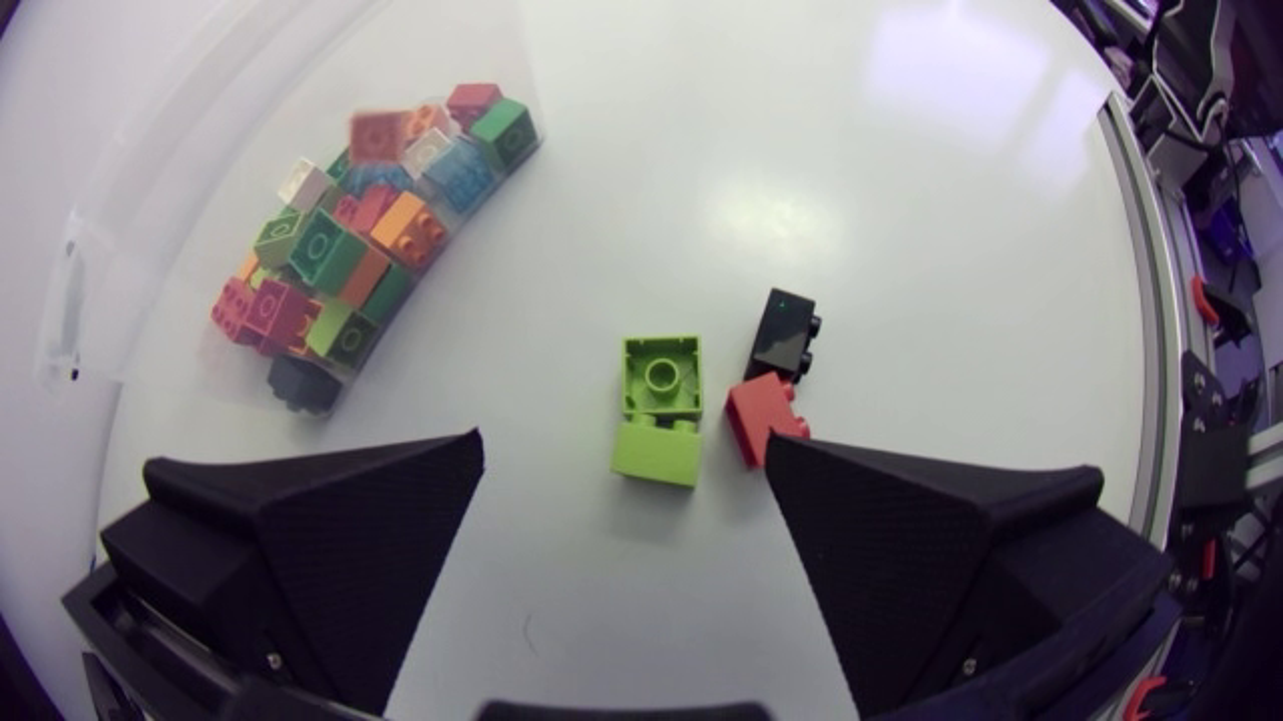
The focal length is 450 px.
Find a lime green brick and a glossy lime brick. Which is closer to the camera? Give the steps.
Lime green brick: pixel (656, 451), depth: about 15.9 cm
Glossy lime brick: pixel (662, 359), depth: about 18.1 cm
Compare the depths: 15.9 < 18.1
Closer: lime green brick
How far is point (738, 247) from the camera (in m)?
0.218
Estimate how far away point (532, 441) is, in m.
0.199
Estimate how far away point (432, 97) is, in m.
0.174
